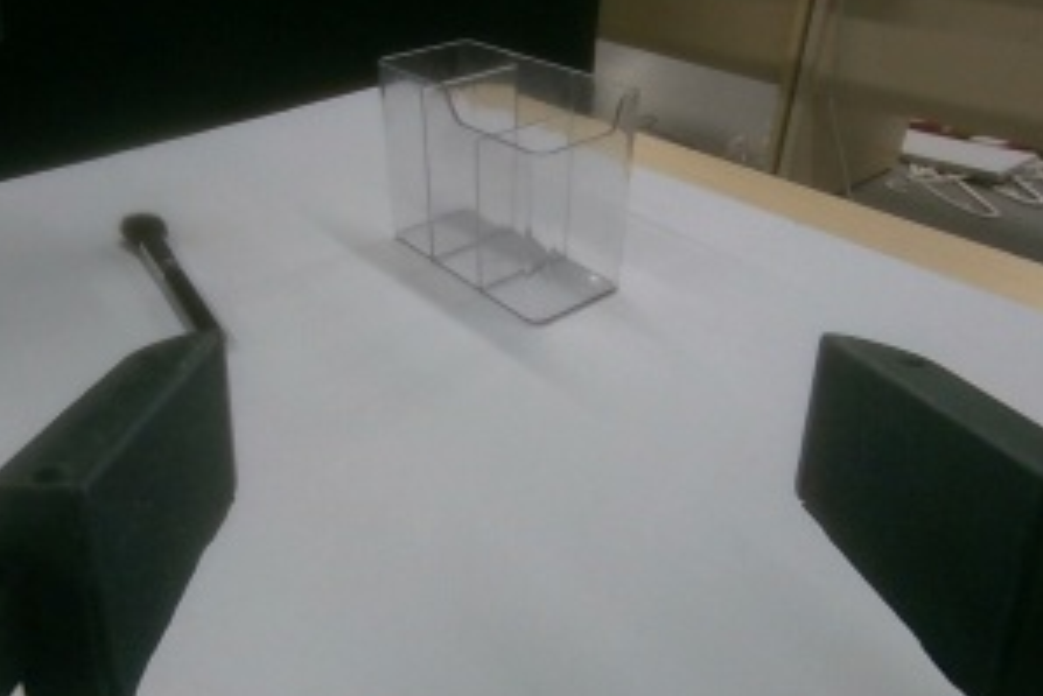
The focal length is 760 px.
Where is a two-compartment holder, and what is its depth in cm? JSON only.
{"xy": [456, 99], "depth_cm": 37.8}
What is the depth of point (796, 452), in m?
0.287
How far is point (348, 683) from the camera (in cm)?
21.7
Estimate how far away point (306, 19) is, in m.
0.935
